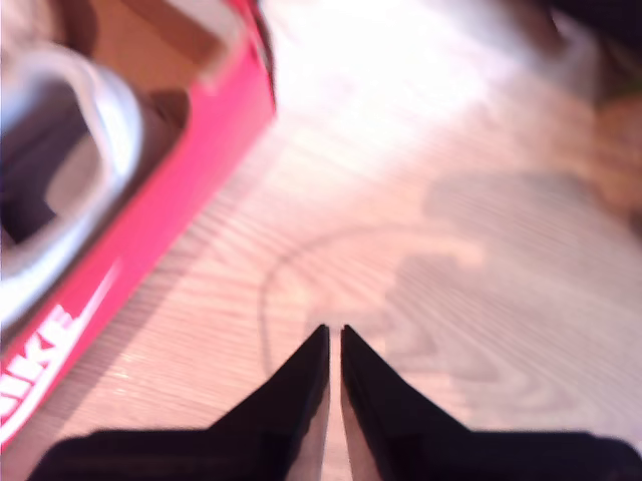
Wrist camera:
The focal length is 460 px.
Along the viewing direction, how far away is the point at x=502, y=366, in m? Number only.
0.267
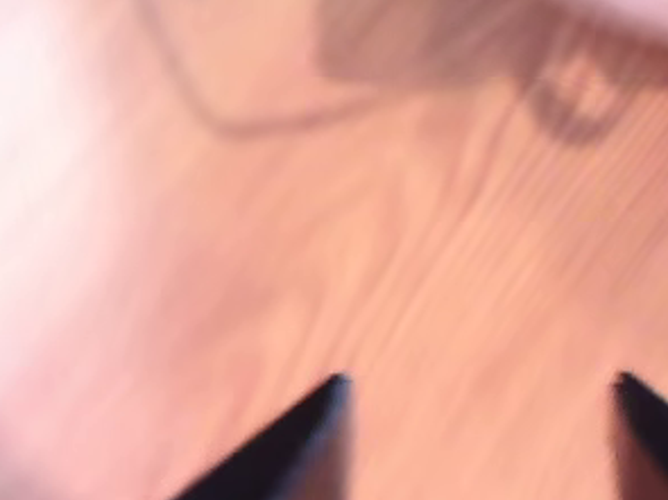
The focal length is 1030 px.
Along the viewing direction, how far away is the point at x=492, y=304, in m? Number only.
0.306
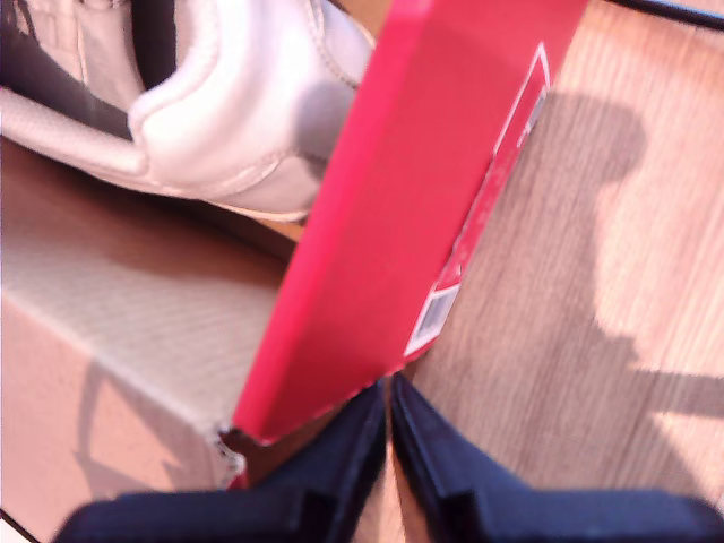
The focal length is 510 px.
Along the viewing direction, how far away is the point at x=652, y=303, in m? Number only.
0.162
